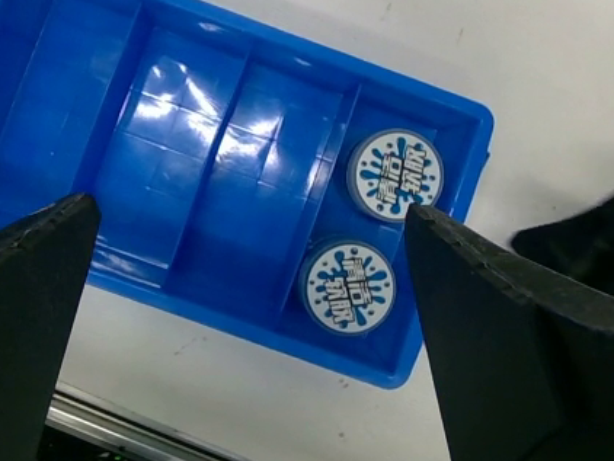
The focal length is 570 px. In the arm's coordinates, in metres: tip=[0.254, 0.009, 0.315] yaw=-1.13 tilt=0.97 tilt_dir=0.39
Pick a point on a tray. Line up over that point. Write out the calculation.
Tray: at (154, 128)
Going straight down, the gripper lands at: (232, 202)
Error right in the image ≈ -0.062 m
Error up in the image ≈ 0.057 m
Image right, in the arm's axes = (cos(yaw), sin(yaw)) = (cos(-1.13), sin(-1.13)) = (0.427, -0.904)
Image up, in the arm's axes = (-sin(yaw), cos(yaw)) = (0.904, 0.427)
Move = error right × image right + error up × image up = -0.062 × (0.427, -0.904) + 0.057 × (0.904, 0.427) = (0.025, 0.080) m
Target = tip + move = (0.254, 0.009) + (0.025, 0.080) = (0.279, 0.089) m
Length of the move = √(0.025² + 0.080²) = 0.084 m
Lined up already (within 0.02 m)? 0.084 ≥ 0.02, so no
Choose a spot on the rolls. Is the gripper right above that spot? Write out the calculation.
Rolls: at (349, 285)
Going straight down, the gripper lands at: (232, 202)
Error right in the image ≈ 0.079 m
Error up in the image ≈ -0.054 m
Image right, in the arm's axes = (cos(yaw), sin(yaw)) = (cos(-1.13), sin(-1.13)) = (0.427, -0.904)
Image up, in the arm's axes = (-sin(yaw), cos(yaw)) = (0.904, 0.427)
Move = error right × image right + error up × image up = 0.079 × (0.427, -0.904) + (-0.054) × (0.904, 0.427) = (-0.015, -0.094) m
Target = tip + move = (0.254, 0.009) + (-0.015, -0.094) = (0.239, -0.085) m
Length of the move = √((-0.015)² + (-0.094)²) = 0.095 m
Lined up (within 0.02 m)? 0.095 ≥ 0.02, so no
